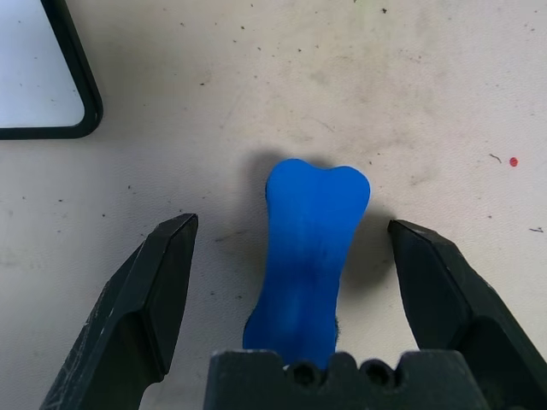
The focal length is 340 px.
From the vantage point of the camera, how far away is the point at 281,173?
114 mm

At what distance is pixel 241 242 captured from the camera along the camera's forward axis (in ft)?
0.414

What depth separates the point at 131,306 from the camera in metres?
0.075

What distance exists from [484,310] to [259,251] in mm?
73

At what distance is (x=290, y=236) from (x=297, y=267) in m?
0.011

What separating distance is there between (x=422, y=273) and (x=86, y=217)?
0.122 meters

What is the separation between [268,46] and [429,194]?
8.2 cm

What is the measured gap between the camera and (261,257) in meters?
0.127

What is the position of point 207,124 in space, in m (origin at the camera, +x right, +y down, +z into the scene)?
(-0.024, -0.031, 0.129)

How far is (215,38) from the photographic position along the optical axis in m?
0.127

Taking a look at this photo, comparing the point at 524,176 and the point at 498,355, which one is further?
the point at 524,176

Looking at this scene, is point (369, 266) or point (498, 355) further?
point (369, 266)

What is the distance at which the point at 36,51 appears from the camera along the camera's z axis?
11.5 cm

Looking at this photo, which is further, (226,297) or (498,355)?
(226,297)

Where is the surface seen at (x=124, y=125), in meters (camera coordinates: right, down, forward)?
(-0.055, -0.030, 0.127)

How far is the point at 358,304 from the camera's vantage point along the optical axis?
127 millimetres

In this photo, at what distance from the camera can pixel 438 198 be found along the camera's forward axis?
0.125 meters
